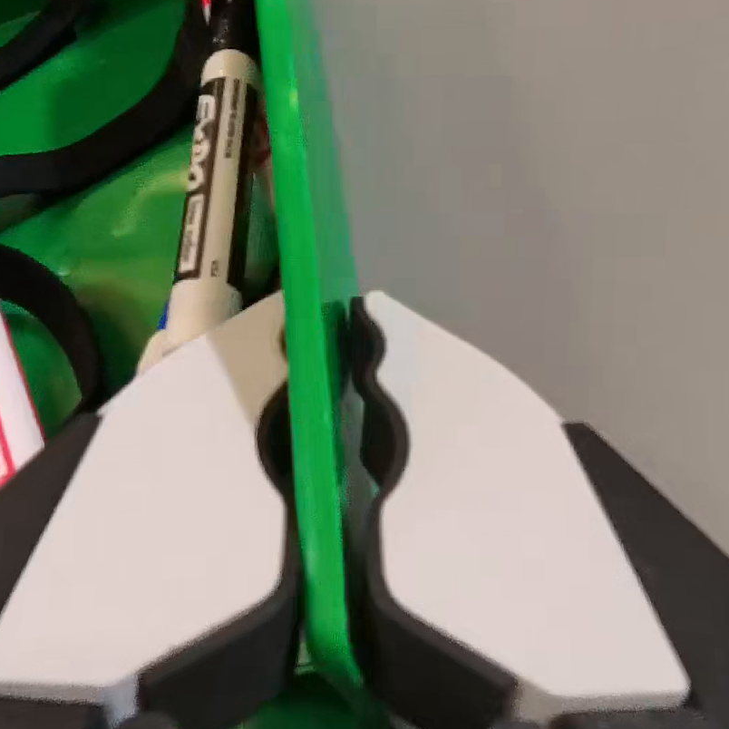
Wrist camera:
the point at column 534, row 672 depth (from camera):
6.8 cm.
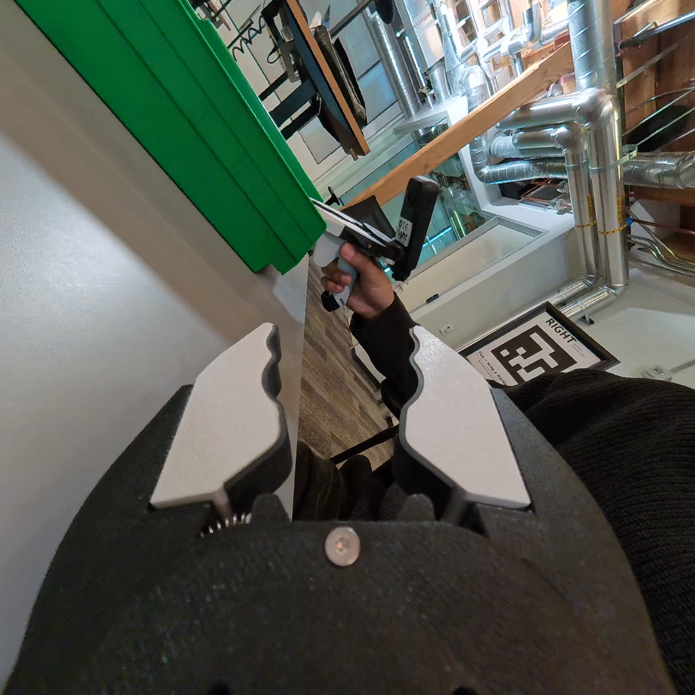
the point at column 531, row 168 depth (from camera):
303.0 cm.
